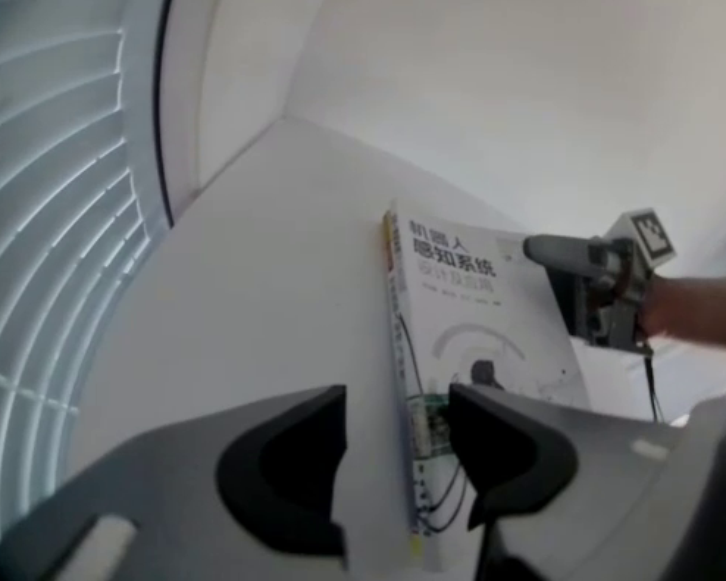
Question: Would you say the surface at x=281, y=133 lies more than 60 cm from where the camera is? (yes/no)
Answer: No

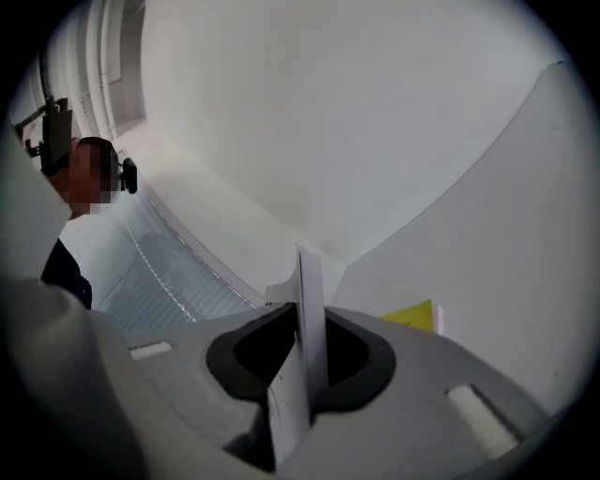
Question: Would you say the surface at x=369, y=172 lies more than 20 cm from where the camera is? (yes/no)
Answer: Yes

